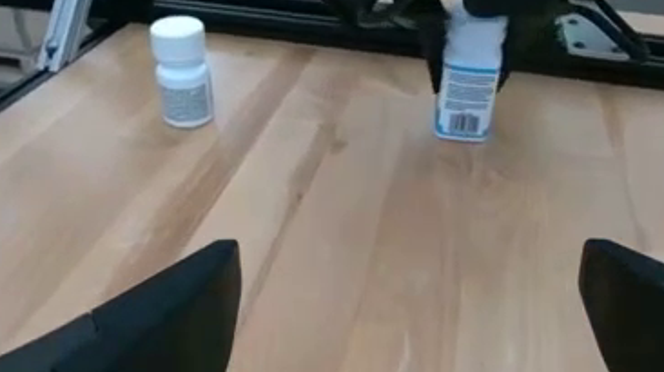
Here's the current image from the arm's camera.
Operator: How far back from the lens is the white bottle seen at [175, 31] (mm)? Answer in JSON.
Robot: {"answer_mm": 365}
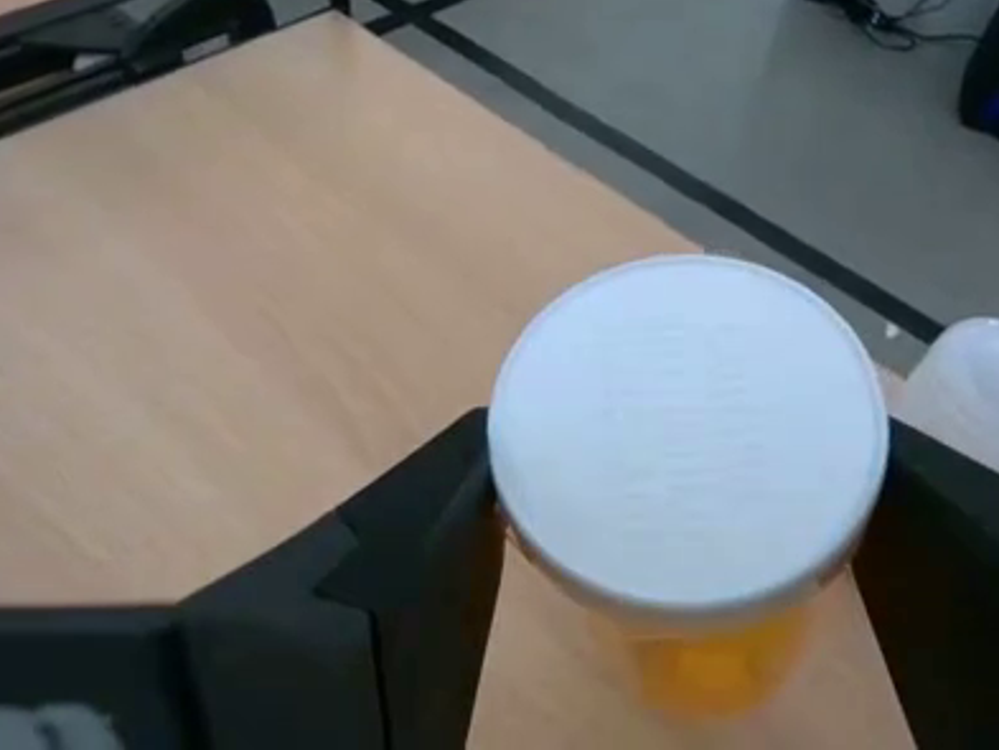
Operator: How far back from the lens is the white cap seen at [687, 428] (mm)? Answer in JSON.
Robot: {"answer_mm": 91}
